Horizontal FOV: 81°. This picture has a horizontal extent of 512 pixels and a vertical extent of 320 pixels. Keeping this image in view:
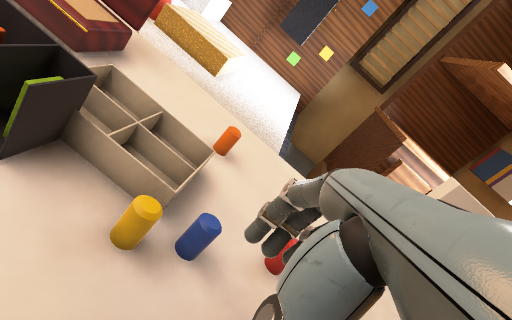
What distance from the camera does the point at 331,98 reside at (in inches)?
125.60

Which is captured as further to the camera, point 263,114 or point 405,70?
point 405,70

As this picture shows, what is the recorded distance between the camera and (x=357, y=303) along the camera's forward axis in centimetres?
9.7

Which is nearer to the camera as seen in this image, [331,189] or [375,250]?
[375,250]

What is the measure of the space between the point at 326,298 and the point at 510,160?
2.739m

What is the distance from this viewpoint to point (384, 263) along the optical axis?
0.084 meters

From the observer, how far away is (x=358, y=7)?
2638 millimetres

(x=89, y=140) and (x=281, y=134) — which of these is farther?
(x=281, y=134)

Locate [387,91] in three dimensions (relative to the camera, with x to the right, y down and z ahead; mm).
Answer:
(1342, -699, 3058)

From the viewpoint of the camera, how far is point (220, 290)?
1.109 feet

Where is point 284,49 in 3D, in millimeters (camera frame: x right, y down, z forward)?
(272, -1055, 2862)

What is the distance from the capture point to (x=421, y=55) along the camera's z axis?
281.5 centimetres

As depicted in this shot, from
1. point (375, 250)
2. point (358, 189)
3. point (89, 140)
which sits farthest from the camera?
point (89, 140)

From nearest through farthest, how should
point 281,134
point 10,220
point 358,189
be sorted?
point 358,189 → point 10,220 → point 281,134

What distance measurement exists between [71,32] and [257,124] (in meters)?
1.040

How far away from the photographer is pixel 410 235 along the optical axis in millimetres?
77

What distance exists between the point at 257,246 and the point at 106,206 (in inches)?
8.51

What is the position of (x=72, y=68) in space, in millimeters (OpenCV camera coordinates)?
(-191, -95, 312)

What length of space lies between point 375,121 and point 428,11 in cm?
111.7

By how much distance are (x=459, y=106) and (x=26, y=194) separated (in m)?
3.071

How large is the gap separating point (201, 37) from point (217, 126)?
1010 mm

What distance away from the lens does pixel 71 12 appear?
1.510ft

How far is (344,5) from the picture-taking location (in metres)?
2.653
